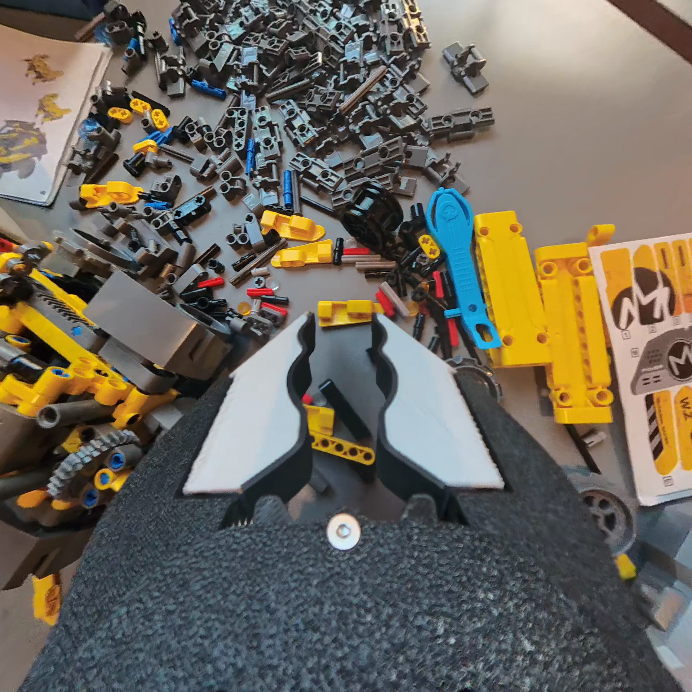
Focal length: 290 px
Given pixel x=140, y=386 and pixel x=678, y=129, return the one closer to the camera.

Pixel x=140, y=386 is nearer.

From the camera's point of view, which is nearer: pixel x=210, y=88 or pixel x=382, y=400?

Going with pixel x=382, y=400.

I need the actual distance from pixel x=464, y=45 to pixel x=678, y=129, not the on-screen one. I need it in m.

Best guess: 0.137m.

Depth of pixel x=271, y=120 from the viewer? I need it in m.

It's about 0.195m away.

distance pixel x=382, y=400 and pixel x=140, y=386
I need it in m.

roughly 0.116m

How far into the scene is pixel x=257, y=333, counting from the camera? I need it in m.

Its depth is about 0.161m.

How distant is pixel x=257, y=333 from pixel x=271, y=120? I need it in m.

Roughly 0.148m in a straight line.

